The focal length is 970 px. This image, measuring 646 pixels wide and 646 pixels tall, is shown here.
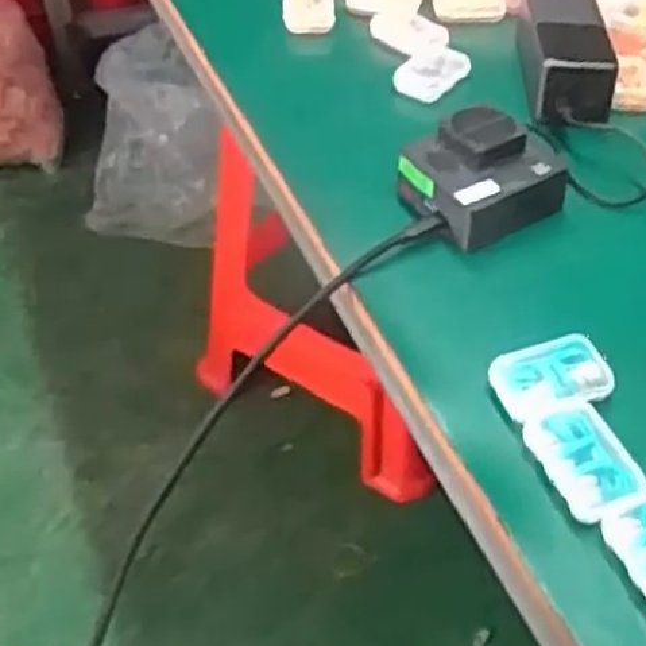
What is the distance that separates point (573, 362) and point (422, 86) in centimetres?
26.6

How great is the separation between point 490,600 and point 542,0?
0.766 metres

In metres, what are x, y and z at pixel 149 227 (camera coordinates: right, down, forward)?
(-0.293, -0.167, 1.723)

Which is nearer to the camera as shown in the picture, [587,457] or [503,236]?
[587,457]

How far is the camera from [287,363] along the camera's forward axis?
4.157 ft

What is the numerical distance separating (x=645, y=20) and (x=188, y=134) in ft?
3.669

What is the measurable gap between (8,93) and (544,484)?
62.04 inches

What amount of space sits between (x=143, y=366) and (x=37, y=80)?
712mm

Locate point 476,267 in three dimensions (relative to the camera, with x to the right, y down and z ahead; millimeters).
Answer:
(84, -30, 527)

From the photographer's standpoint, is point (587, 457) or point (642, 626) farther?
point (587, 457)

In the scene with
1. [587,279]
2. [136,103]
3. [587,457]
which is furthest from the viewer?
[136,103]

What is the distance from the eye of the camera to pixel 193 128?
1682mm

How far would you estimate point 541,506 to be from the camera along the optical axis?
428 millimetres

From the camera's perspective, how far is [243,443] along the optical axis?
1.342 meters

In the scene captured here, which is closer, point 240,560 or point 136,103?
point 240,560

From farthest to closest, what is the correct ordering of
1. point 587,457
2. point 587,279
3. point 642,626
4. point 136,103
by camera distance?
point 136,103
point 587,279
point 587,457
point 642,626

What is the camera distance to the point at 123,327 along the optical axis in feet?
5.023

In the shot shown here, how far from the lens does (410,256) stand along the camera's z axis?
21.25 inches

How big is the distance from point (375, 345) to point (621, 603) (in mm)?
181

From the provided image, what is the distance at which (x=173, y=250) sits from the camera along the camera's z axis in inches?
64.33

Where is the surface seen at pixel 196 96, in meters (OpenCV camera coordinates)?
(-0.221, -0.397, 1.716)

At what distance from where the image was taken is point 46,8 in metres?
2.034

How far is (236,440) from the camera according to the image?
1344 mm
